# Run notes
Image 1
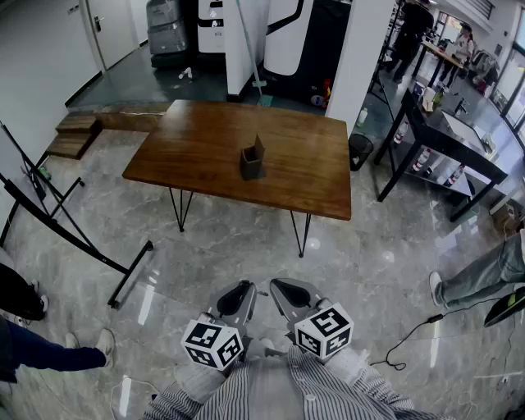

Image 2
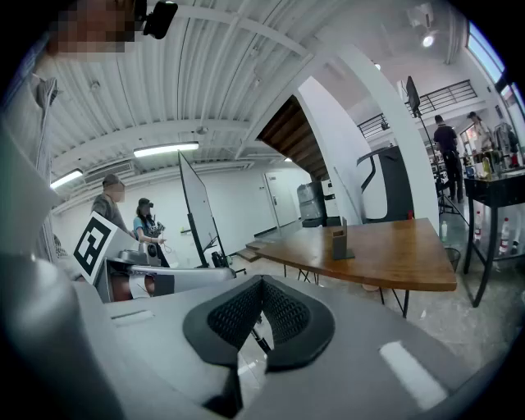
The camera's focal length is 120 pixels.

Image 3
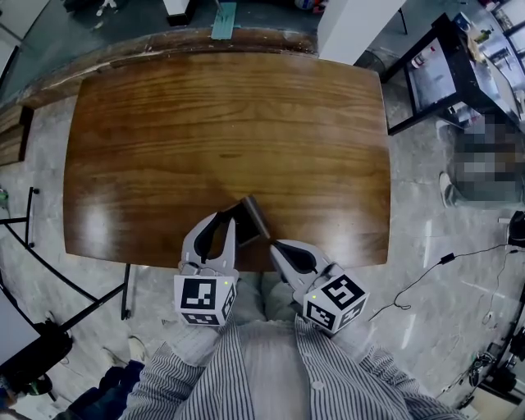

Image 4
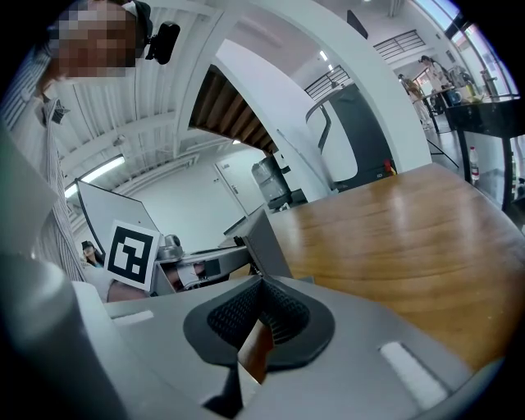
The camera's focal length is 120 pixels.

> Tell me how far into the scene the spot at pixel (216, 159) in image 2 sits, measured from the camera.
Measured from the camera, the spot at pixel (216, 159) in image 2 is 3.31 metres away.
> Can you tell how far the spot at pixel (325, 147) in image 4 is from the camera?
The range from the camera to the spot at pixel (325, 147) in image 4 is 1.09 metres.
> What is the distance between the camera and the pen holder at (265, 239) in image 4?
The distance between the camera and the pen holder at (265, 239) in image 4 comes out to 0.14 metres.
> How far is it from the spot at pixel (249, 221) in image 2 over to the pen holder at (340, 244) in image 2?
Straight-line distance, the spot at pixel (249, 221) in image 2 to the pen holder at (340, 244) in image 2: 3.38 metres.
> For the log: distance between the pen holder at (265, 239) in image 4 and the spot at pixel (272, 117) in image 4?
The vector from the pen holder at (265, 239) in image 4 to the spot at pixel (272, 117) in image 4 has a length of 1.33 metres.
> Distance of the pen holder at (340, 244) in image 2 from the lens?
The distance between the lens and the pen holder at (340, 244) in image 2 is 0.44 metres.
